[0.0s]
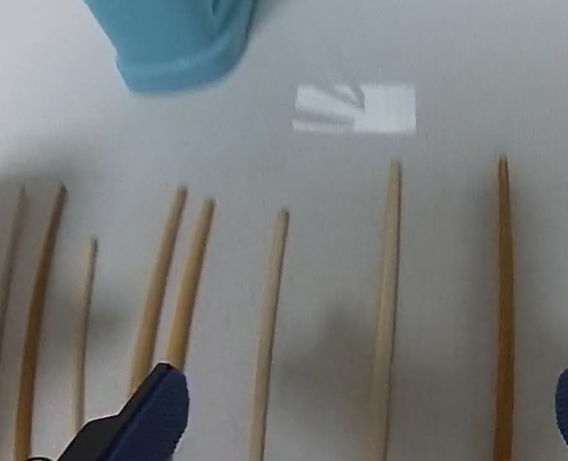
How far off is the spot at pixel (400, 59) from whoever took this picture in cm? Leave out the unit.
26.3

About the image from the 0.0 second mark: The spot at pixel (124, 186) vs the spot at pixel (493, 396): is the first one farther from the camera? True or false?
True.

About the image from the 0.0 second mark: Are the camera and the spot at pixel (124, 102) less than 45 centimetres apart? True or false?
True.

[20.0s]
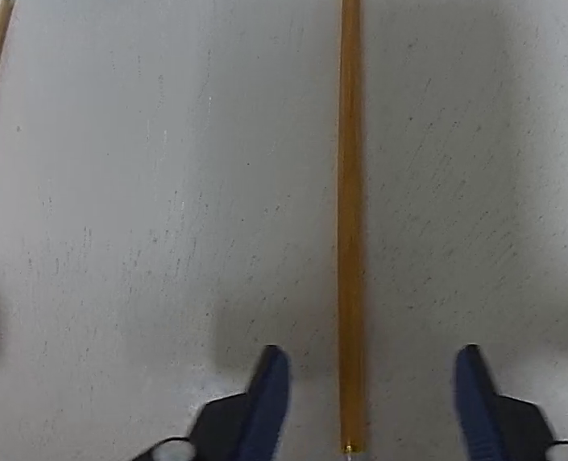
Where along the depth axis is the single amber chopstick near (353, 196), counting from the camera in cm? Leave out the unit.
14.0

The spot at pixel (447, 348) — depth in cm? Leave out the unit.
13.1

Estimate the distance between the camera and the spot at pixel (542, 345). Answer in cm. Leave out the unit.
12.7

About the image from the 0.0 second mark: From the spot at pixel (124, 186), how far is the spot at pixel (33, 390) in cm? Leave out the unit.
11.8

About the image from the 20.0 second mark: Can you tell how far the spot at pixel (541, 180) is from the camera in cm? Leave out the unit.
13.3

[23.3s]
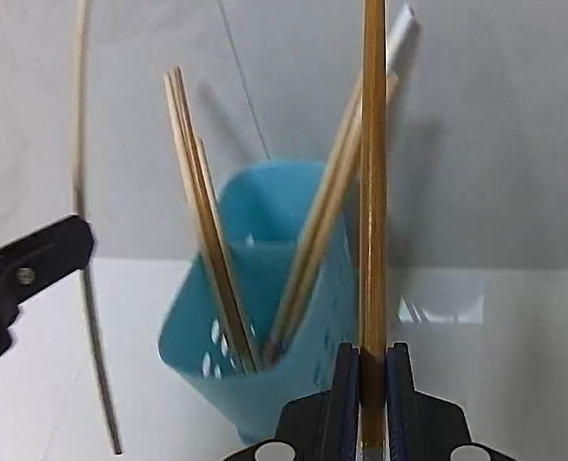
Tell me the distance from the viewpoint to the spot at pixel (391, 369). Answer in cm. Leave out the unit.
10.8

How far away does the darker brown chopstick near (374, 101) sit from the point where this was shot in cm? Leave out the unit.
13.1

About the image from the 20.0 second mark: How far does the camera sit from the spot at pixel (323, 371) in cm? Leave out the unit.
13.5

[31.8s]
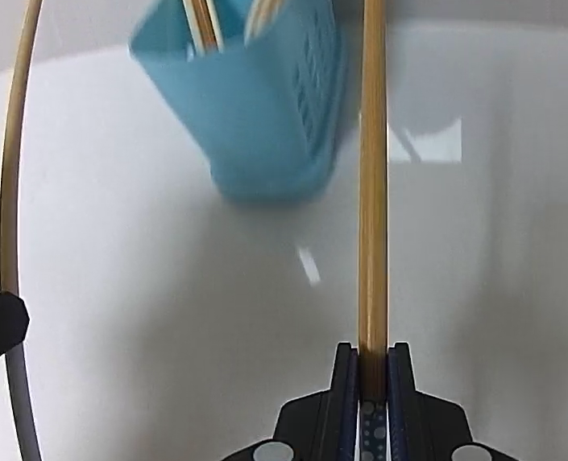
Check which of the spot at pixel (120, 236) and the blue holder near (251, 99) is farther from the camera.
spot at pixel (120, 236)

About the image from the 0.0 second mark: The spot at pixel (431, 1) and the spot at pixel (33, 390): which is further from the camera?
spot at pixel (431, 1)

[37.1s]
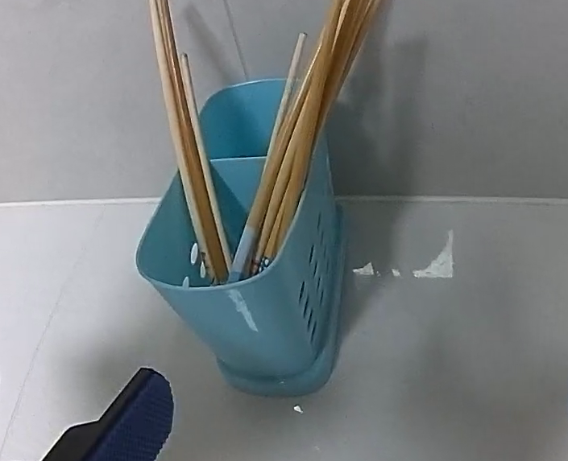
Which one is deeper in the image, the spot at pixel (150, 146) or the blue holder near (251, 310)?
spot at pixel (150, 146)

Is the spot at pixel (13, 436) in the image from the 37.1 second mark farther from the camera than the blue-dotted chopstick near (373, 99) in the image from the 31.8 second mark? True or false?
True.

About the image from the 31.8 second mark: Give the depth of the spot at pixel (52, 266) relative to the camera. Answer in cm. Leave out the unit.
35.4

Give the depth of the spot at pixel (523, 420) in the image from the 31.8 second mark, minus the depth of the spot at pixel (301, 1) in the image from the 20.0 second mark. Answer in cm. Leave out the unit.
7.1

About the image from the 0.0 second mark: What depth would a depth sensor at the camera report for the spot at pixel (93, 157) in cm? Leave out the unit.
27.9

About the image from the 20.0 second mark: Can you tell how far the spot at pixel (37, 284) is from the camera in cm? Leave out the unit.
15.0

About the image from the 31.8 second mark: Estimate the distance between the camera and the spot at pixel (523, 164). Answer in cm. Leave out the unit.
29.1

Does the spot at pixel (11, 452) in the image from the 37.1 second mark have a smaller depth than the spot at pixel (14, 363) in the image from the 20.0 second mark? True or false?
False.

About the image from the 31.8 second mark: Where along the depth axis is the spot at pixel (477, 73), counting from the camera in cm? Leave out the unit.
33.4

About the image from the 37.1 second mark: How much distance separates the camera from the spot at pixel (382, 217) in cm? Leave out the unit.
39.8

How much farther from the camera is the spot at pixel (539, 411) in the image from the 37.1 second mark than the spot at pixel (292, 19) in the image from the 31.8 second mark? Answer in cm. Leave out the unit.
3.8

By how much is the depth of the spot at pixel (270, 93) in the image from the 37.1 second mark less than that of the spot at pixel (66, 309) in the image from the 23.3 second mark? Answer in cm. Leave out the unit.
17.7

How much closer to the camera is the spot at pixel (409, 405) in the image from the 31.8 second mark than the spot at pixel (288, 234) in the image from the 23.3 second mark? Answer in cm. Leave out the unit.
27.1

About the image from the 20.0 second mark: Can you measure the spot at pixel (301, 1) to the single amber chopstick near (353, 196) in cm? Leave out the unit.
6.7

